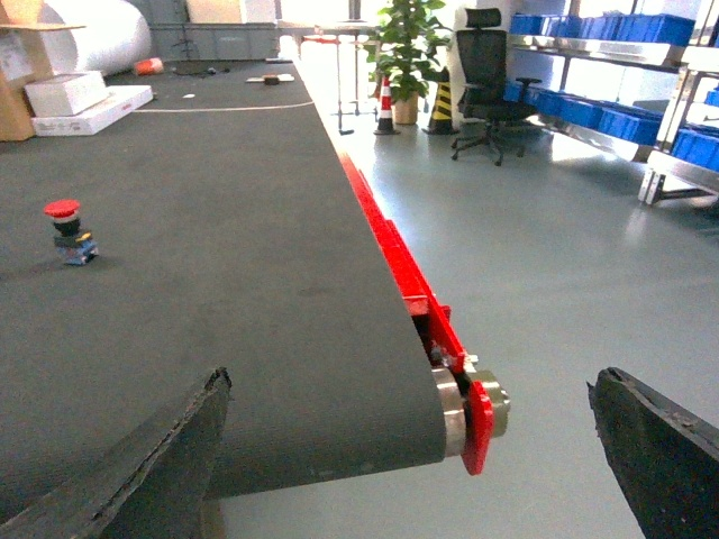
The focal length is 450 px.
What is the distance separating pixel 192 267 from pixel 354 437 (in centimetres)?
32.9

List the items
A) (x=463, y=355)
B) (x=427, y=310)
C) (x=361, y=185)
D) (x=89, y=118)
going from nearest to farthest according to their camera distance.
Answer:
(x=463, y=355), (x=427, y=310), (x=361, y=185), (x=89, y=118)

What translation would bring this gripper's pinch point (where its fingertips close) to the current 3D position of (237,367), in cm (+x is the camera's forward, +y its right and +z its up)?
(32.2, -13.0, -6.0)

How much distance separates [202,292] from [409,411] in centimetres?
28.5

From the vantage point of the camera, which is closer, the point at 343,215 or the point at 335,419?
the point at 335,419

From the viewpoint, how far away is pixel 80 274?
562 millimetres

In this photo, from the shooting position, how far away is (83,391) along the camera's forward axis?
0.397 metres

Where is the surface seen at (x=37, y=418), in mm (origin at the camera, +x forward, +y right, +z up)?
(373, -273, -116)

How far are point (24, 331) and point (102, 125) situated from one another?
0.981 meters

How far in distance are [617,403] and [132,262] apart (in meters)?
0.617

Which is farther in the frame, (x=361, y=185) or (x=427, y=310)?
(x=361, y=185)

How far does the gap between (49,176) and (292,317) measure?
72.6cm

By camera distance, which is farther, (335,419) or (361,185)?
(361,185)

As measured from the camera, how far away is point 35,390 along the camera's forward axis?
398 mm

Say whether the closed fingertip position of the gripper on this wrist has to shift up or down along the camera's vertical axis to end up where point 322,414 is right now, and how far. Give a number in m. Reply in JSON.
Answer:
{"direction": "down", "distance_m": 0.093}

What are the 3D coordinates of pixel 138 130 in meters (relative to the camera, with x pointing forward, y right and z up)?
(1.220, -0.618, 0.403)

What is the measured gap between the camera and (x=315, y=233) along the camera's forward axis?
0.681 meters

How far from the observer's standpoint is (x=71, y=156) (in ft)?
3.342

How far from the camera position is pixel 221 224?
0.706m

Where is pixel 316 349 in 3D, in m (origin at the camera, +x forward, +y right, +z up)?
(0.447, -0.050, -0.070)

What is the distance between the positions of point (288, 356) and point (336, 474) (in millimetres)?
118

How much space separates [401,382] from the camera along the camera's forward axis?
0.414 metres

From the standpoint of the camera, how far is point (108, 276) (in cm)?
55.8

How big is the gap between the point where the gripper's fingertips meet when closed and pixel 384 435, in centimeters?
30.8

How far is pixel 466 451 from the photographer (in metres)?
0.437

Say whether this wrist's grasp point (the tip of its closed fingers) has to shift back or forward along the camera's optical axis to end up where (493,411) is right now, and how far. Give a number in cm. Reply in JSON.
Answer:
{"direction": "forward", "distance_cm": 31.8}

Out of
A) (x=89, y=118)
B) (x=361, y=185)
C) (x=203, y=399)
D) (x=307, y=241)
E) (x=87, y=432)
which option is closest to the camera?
(x=203, y=399)
